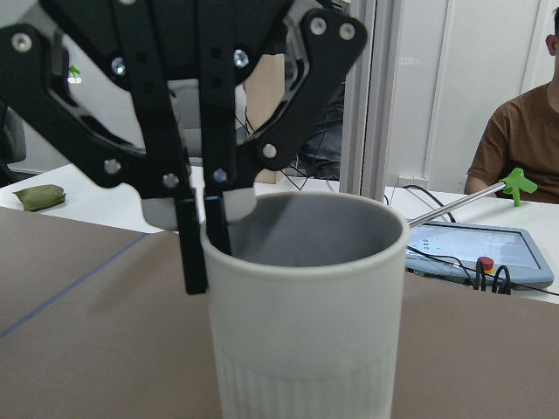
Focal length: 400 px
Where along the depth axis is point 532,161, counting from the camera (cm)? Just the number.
134.7

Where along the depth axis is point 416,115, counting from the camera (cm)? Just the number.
232.9

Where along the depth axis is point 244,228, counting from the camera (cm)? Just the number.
20.5

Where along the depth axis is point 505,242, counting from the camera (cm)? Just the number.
87.3

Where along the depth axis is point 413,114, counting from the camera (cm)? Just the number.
233.2

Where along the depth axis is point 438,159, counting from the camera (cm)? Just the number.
239.3

